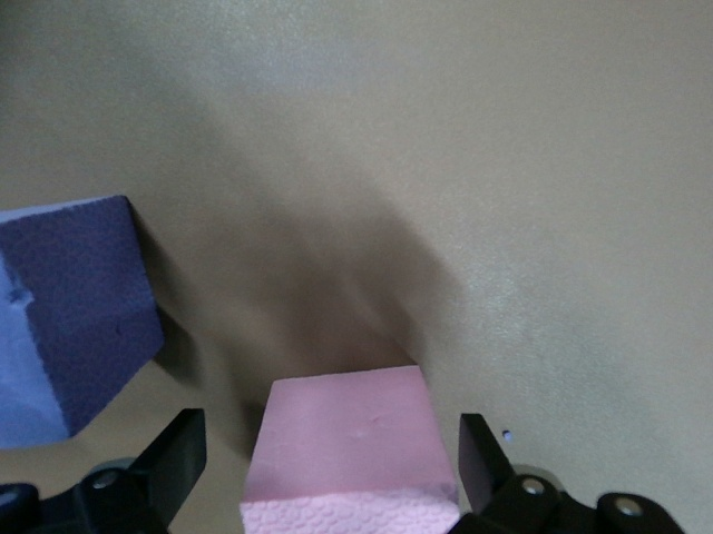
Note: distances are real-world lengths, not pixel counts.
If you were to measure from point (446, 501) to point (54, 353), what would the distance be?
110mm

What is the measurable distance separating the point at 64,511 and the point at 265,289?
87 mm

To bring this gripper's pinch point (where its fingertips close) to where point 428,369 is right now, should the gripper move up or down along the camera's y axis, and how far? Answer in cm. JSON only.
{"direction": "up", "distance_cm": 2.3}

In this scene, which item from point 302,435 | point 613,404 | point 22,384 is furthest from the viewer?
point 613,404

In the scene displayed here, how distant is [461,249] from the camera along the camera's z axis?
16.0cm

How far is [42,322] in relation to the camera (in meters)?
0.109

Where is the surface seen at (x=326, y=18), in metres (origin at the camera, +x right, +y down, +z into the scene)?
(-0.011, -0.081, 0.138)

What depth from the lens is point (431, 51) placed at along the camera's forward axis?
0.141 meters

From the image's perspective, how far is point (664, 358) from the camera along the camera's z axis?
0.174 meters

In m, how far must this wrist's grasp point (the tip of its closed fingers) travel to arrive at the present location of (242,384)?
0.042

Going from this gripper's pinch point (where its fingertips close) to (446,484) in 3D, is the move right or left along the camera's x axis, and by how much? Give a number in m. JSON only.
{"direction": "right", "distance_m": 0.033}

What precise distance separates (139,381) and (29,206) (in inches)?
3.02

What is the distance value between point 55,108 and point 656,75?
7.98 inches

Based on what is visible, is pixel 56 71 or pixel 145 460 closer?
pixel 145 460

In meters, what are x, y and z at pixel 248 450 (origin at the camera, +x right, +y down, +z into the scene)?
(-0.047, 0.076, 0.184)

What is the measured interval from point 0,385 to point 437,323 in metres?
0.135

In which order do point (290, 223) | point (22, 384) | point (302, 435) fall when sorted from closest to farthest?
point (22, 384) → point (302, 435) → point (290, 223)

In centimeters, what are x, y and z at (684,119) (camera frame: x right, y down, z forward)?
(11.2, -5.3, 14.8)

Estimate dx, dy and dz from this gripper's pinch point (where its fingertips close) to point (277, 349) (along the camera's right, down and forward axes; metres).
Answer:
(-0.022, -0.031, 0.006)

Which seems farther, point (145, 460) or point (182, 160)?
point (182, 160)

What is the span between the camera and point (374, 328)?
0.553ft

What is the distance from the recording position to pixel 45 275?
11.1 cm

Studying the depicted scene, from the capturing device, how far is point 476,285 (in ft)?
0.539

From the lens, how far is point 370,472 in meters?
0.118

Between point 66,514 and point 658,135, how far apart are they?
20.8 cm

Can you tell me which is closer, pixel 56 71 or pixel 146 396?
pixel 56 71

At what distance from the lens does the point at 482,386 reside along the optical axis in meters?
0.177
